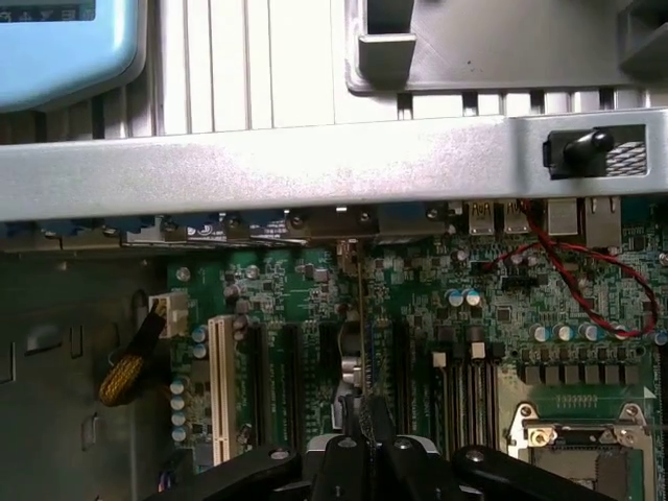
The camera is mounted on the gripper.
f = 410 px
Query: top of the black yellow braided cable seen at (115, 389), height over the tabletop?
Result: 7.0 centimeters.
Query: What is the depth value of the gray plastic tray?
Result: 24.5 centimeters.
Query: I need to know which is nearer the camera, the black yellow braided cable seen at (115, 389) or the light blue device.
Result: The black yellow braided cable.
